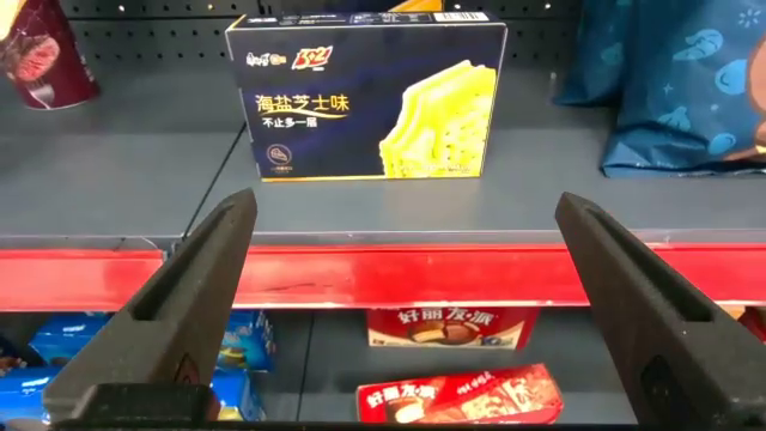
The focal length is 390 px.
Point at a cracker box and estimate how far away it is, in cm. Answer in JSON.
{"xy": [450, 327], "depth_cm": 60.7}
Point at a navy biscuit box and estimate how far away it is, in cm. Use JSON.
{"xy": [368, 85], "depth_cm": 25.8}
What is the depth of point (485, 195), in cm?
27.3
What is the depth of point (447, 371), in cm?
60.3
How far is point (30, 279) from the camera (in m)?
0.24
